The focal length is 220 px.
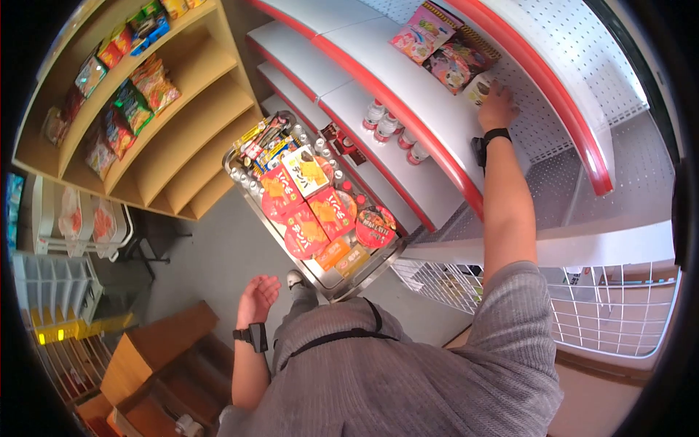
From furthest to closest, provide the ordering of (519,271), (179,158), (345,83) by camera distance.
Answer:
(179,158), (345,83), (519,271)

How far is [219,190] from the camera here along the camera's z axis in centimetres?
146.7

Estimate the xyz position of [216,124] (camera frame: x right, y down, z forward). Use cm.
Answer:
(-68.8, -46.8, 94.8)

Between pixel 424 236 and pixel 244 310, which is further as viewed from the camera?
pixel 424 236

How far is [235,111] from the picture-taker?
38.35 inches

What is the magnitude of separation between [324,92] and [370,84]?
0.382 meters

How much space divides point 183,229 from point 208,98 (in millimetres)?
1045

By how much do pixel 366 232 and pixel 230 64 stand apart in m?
0.848

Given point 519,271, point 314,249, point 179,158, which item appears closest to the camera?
point 519,271

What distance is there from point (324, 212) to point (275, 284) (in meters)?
0.265

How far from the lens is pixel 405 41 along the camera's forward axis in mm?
481

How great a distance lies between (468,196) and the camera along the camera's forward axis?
0.463 meters

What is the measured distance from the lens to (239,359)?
1.233 ft

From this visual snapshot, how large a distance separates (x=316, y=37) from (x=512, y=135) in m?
0.664

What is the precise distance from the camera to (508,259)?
0.800ft

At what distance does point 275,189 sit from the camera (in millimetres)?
678

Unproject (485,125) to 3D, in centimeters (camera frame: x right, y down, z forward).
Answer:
(31.4, -20.7, 41.6)

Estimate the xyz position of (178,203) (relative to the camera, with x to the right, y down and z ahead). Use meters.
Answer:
(-1.069, -0.072, 1.110)

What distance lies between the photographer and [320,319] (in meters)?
0.485

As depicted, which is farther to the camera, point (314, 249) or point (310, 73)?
point (310, 73)

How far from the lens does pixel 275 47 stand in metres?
0.781

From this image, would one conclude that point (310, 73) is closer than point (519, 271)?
No

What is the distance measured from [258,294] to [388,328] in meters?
0.337
